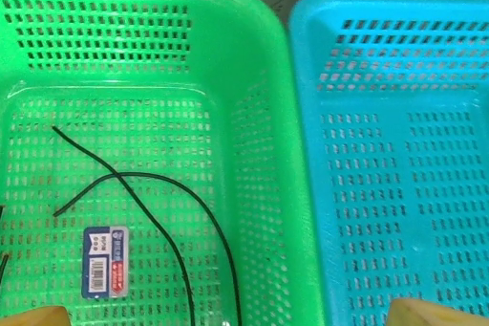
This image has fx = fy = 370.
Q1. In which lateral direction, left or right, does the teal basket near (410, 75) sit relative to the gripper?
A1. Right, as far as I can tell.

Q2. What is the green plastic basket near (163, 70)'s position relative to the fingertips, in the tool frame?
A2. 5.3 cm to the left, 2.0 cm up and 26.8 cm forward from the fingertips.

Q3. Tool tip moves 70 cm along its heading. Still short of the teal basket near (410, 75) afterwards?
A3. no

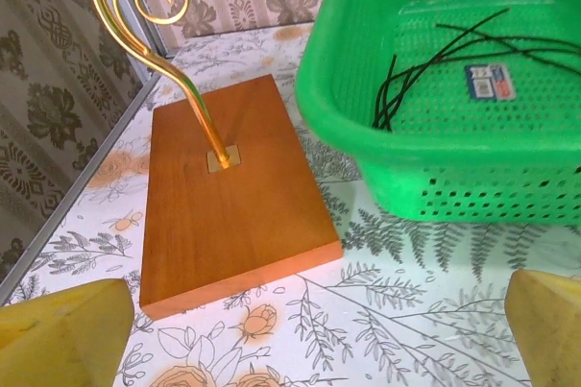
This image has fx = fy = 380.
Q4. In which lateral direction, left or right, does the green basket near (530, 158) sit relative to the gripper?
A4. Right, as far as I can tell.

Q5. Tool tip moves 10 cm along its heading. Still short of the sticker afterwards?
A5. yes

